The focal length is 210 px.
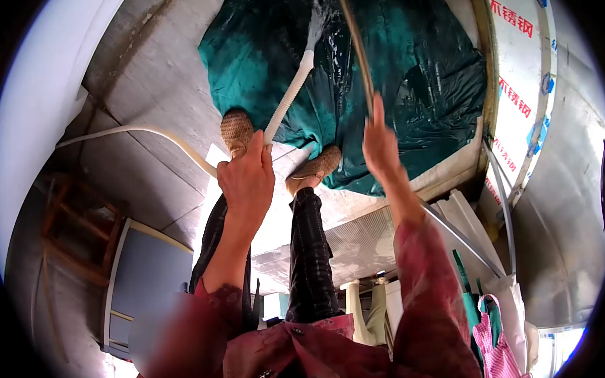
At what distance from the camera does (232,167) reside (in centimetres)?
26.3

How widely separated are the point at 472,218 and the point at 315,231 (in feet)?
2.618

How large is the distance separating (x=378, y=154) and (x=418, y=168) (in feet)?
1.832

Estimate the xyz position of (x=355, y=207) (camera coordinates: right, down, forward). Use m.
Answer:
(0.234, 0.081, 0.897)

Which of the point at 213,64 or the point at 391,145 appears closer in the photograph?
the point at 391,145

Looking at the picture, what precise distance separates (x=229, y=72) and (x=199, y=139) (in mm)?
262

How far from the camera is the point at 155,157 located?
57.1 centimetres

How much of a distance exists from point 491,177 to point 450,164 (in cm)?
27.7

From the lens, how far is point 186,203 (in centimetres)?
75.9

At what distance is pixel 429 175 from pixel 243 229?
0.856 m

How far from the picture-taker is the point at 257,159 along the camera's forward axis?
267 mm

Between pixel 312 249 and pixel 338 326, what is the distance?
20.5cm

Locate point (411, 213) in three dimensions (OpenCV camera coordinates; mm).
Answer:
(160, 37, 272)

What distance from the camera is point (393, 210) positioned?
307mm

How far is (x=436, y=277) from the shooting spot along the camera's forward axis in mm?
174

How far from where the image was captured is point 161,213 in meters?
0.768

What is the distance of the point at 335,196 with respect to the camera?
82.7 cm

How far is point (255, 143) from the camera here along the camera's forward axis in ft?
0.918

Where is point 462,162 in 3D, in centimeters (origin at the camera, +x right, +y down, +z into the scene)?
(76.0, -12.4, 75.2)
